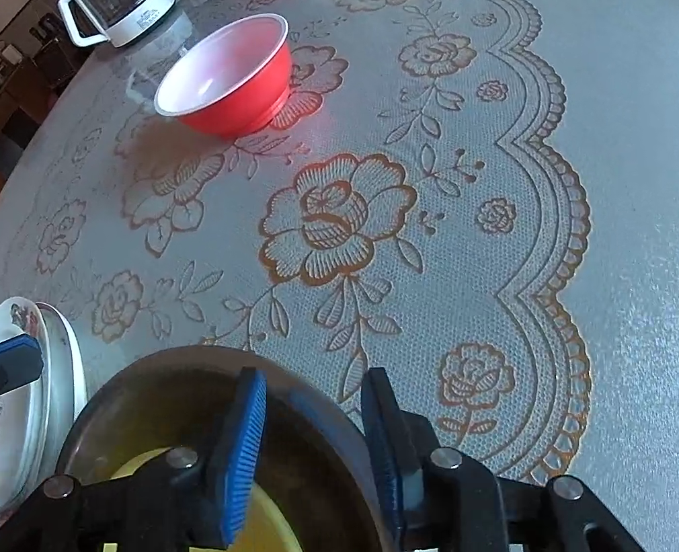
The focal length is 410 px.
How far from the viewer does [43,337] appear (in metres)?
0.225

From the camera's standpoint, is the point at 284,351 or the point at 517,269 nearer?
the point at 517,269

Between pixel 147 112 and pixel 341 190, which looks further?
pixel 147 112

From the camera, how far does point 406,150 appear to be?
0.232 m

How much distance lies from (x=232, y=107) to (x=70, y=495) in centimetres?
24.7

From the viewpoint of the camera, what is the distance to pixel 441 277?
0.625 feet

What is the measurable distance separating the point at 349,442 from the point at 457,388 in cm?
6.6

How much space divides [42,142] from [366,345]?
25.74 inches

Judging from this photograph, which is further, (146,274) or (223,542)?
(146,274)

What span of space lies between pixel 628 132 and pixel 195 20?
1.799 ft

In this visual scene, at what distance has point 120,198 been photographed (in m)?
0.328

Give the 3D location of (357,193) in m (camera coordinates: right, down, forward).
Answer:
(0.010, -0.046, 0.230)

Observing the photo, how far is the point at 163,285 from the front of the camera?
256 mm

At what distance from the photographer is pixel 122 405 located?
15.8 cm

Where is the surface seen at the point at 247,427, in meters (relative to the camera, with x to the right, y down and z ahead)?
(-0.020, 0.034, 0.087)

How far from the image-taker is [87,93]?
20.89 inches

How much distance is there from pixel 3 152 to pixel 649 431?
3.521m

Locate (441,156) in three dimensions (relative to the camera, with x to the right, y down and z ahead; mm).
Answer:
(58, -67, 221)

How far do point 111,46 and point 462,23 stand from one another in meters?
0.683

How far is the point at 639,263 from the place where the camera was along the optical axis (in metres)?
0.155

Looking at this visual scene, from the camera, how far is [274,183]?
25.9cm

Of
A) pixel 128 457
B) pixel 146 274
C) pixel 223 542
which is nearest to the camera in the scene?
pixel 223 542

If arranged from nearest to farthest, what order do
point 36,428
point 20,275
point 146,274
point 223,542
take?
point 223,542 → point 36,428 → point 146,274 → point 20,275
